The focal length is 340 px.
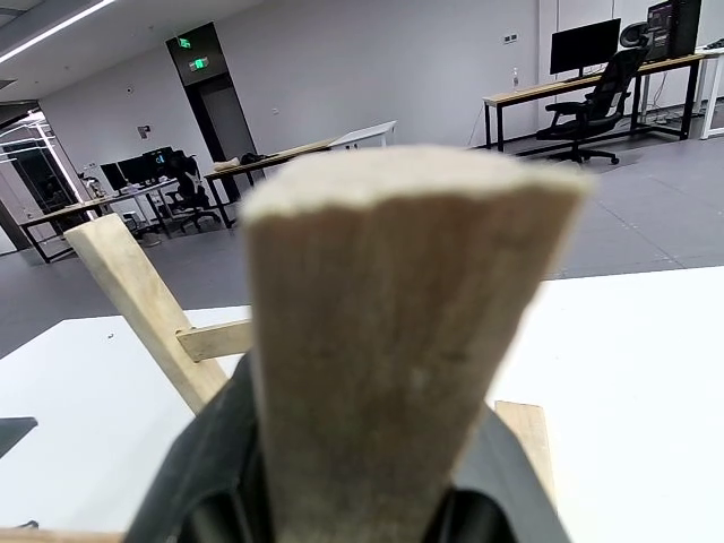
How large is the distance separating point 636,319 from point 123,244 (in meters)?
0.38

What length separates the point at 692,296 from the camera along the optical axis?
11.49 inches

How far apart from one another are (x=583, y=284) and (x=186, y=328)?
36.0 cm

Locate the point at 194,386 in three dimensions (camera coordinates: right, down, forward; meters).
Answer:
(-0.104, 0.057, 0.218)

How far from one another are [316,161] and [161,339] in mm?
185

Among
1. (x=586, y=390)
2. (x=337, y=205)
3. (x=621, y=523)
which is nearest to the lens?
(x=337, y=205)

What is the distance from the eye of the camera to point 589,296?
32.8 centimetres

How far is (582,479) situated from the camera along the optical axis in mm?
210

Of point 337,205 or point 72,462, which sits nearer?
point 337,205

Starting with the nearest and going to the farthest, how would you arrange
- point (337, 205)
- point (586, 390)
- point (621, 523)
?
1. point (337, 205)
2. point (621, 523)
3. point (586, 390)

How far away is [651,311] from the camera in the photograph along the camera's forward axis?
0.960ft

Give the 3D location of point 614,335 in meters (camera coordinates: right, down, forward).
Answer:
(0.213, 0.033, 0.286)

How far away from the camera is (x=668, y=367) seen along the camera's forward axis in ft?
0.82

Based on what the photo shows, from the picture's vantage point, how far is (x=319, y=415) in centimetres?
5.7

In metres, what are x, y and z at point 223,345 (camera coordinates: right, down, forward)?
(-0.084, 0.031, 0.213)

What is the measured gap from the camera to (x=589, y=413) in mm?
242

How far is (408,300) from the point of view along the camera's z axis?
49 millimetres

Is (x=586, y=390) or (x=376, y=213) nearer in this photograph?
(x=376, y=213)

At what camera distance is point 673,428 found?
0.21 meters

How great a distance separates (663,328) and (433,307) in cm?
32.7

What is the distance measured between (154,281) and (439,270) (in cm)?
20.7

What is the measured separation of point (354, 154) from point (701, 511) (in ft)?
0.84

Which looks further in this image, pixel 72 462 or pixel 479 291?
pixel 72 462
